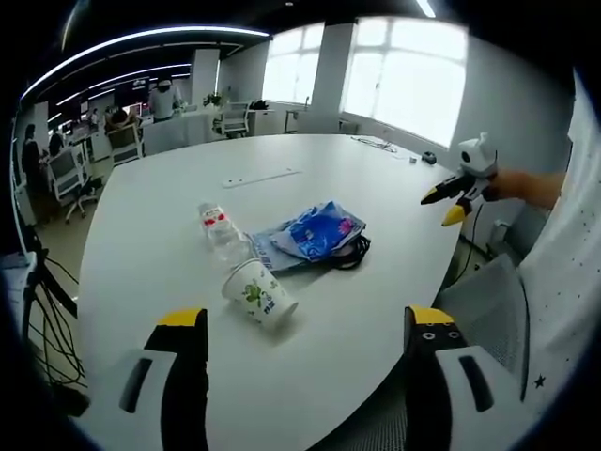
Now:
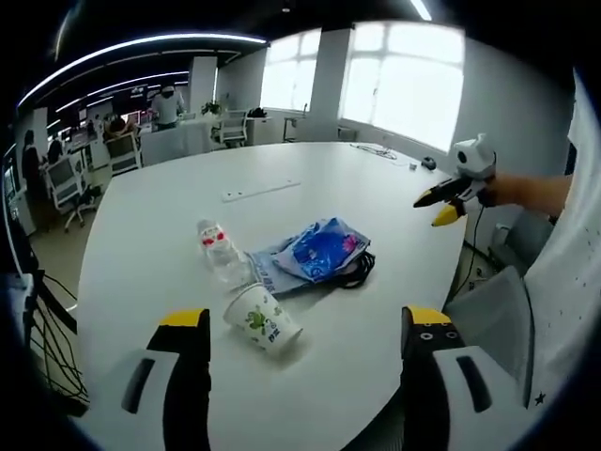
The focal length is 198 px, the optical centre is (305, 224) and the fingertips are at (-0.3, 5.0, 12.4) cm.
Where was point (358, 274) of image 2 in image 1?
[353, 256]
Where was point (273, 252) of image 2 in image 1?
[272, 233]
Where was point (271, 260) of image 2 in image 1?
[270, 241]
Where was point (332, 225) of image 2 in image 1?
[329, 208]
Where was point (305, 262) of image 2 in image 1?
[302, 242]
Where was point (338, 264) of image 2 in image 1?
[334, 245]
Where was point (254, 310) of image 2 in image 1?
[251, 283]
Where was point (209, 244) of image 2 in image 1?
[211, 224]
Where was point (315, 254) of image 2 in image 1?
[312, 234]
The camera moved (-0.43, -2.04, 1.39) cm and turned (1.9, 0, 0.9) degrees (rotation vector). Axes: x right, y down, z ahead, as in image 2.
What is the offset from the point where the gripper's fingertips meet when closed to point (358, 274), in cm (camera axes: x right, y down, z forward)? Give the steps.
Same point in image 1: (353, 256)
Lens distortion: too large to triangulate
Depth: about 33.5 cm
Right of the camera: about 9.3 cm
Down from the camera: about 9.0 cm
Offset = (right, down, depth) - fingertips = (9.3, 9.0, 33.5) - (-0.3, 5.0, 12.4) = (9.6, 4.0, 21.1) cm
If I closed now, would that point be between the fingertips? no
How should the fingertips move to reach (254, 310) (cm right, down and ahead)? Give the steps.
Same point in image 1: (251, 283)
Lens distortion: too large to triangulate
Depth: about 21.2 cm
Right of the camera: about -6.1 cm
Down from the camera: about 10.2 cm
Offset = (right, down, depth) - fingertips = (-6.1, 10.2, 21.2) - (-0.3, 5.0, 12.4) = (-5.8, 5.2, 8.8) cm
If I closed now, would that point be between the fingertips? no
